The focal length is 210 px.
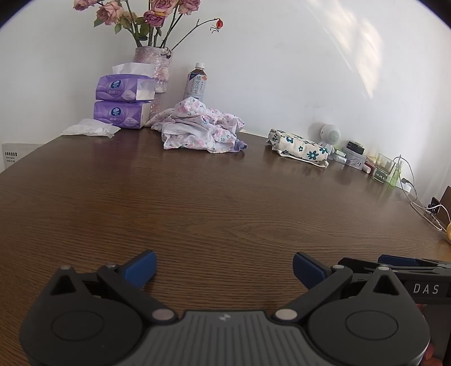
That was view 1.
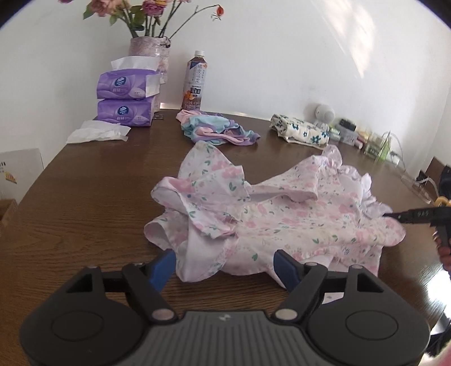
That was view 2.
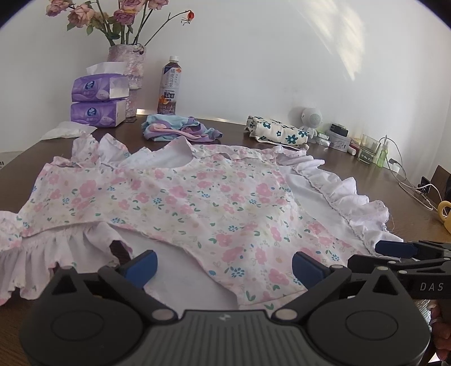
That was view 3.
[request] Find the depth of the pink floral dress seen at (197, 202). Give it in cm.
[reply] 23.3cm
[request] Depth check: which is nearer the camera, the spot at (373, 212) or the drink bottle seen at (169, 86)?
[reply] The spot at (373, 212)
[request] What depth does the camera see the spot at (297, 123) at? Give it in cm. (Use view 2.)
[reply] 57.8cm
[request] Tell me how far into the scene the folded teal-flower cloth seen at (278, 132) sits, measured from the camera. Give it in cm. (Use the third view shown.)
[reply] 53.2cm
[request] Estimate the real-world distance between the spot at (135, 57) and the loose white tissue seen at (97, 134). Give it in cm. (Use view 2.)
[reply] 21.6cm
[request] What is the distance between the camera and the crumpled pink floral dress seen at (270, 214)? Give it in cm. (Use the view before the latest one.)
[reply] 26.5cm
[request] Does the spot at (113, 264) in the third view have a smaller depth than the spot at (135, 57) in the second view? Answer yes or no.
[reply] Yes
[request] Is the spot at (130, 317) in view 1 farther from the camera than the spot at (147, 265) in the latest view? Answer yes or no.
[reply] No
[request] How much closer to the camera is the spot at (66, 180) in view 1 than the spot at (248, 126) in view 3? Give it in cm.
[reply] 37.0cm
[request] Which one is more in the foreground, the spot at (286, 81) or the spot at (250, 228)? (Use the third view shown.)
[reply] The spot at (250, 228)
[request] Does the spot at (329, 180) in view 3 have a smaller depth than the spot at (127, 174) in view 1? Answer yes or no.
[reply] No
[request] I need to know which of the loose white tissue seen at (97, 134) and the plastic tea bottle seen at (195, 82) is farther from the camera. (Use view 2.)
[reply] The plastic tea bottle
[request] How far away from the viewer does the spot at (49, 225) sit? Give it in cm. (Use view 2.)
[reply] 18.6cm
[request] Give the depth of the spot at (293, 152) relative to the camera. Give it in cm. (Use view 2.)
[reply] 50.7cm
